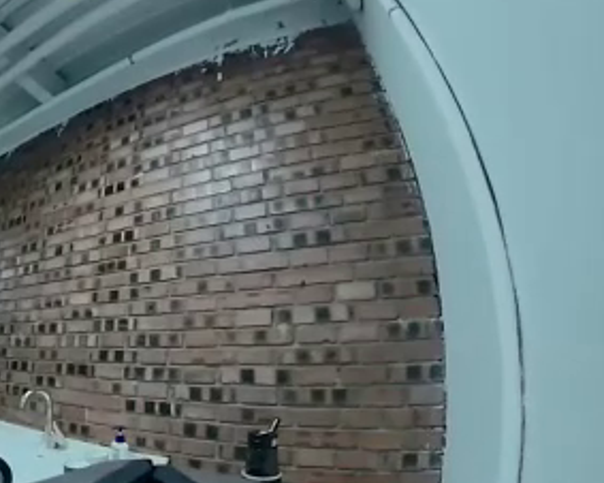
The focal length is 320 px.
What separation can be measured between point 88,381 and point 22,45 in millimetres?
1867

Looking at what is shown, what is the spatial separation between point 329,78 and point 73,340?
4.830 feet

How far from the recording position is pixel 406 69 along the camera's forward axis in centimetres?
98.4

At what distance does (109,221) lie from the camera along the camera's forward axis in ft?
3.92

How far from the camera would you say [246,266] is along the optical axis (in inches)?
42.19

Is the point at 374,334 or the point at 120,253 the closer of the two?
the point at 374,334

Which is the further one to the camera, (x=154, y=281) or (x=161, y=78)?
(x=161, y=78)

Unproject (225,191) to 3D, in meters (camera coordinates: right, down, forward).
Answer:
(-0.267, -0.187, 1.176)

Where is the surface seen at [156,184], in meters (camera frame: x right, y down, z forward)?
(-0.560, -0.247, 1.225)

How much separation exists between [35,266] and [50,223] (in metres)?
0.23

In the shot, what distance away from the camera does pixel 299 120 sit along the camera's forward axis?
4.092 ft

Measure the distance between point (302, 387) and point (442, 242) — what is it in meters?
0.57

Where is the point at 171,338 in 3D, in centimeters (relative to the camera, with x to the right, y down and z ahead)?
(-42.7, 32.8, 100.2)

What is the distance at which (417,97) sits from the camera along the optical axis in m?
0.97

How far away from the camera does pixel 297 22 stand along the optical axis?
1.45 metres

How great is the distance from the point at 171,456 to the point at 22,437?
72.4 cm

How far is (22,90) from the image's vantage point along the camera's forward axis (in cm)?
151.3

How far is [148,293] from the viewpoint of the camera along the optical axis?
106.6 centimetres

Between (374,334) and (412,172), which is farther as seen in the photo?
(412,172)

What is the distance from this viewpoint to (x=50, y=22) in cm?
125.3

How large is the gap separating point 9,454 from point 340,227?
1430 millimetres
